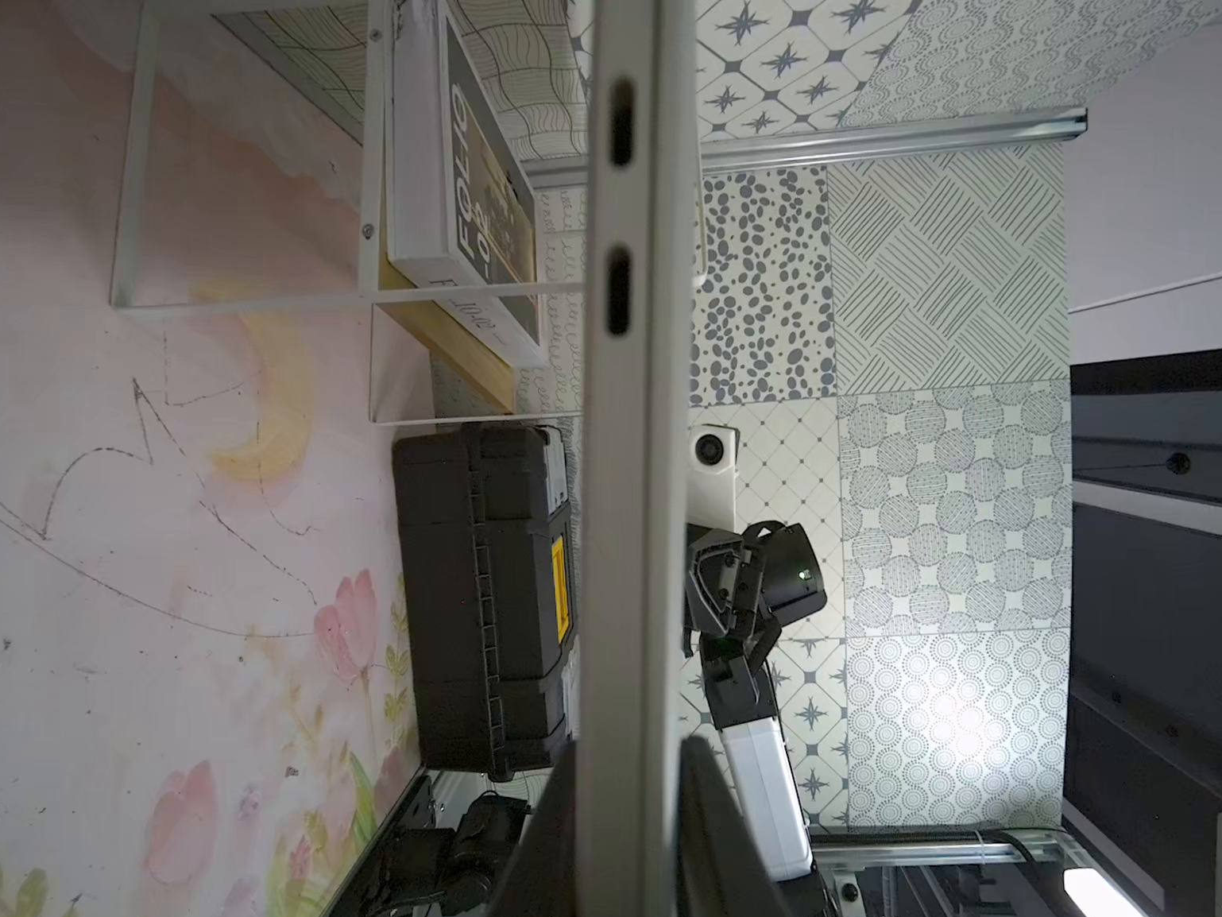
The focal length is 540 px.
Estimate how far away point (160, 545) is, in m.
0.346
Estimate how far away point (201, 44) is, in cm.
40.2
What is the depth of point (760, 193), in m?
0.801
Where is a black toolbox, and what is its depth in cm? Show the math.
Pixel: (482, 531)
Edges: (475, 425), (507, 776)
Apparent size = sqrt((507 - 475)**2 + (776 - 425)**2) = 352 px
True size ~ 40.2 cm
Depth = focal length * true size / apparent size = 540 * 40.2 / 352 = 61.7 cm
